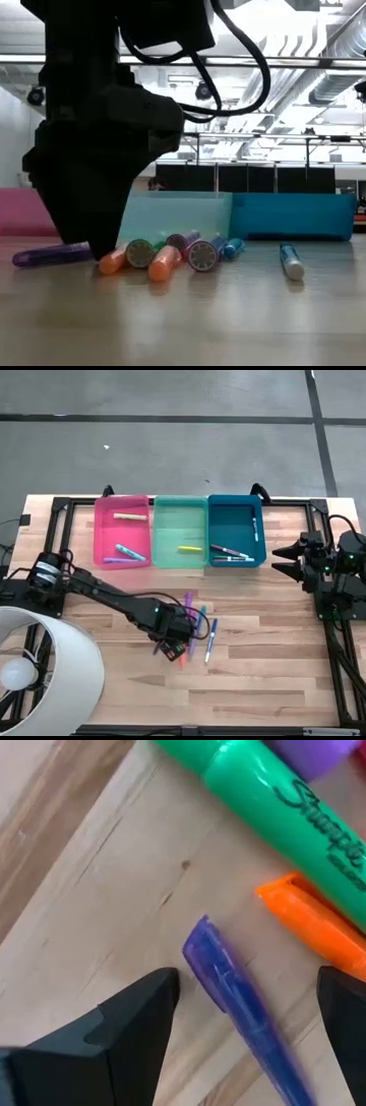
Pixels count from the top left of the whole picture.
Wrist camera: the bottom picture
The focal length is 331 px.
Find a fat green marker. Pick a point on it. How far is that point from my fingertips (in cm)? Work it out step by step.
Where the fingertips would meet: pixel (252, 984), depth ≈ 11.0 cm
Fat green marker: pixel (341, 852), depth ≈ 7.5 cm
Ahead = object depth - fingertip depth = 7.5 - 11.0 = -3.5 cm
Right of the fingertips ≈ 1.7 cm
Down from the fingertips ≈ -3.6 cm
Straight-line distance = sqrt(ahead^2 + right^2 + down^2) = sqrt((-3.5)^2 + 1.7^2 + (-3.6)^2) = 5.3 cm
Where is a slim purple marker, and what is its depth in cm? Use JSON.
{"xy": [240, 1009], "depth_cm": 9.0}
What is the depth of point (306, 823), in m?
0.073
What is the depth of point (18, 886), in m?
0.083
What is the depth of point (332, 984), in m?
0.088
